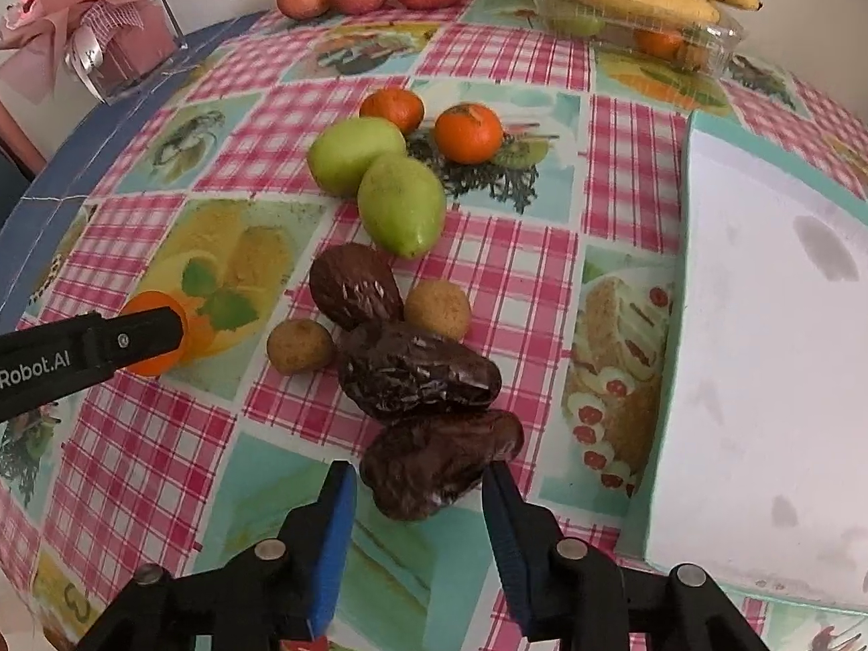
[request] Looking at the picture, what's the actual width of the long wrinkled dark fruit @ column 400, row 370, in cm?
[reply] Roughly 3 cm.
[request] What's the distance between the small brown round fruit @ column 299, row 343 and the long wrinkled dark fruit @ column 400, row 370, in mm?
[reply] Just about 47 mm.
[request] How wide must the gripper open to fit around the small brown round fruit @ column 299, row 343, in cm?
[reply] Best guess: 3 cm.
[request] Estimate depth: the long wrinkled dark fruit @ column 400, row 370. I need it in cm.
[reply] Around 13 cm.
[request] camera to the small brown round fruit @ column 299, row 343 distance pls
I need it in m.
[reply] Somewhere near 0.15 m.
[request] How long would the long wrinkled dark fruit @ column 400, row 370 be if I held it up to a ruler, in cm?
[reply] Somewhere around 5 cm.
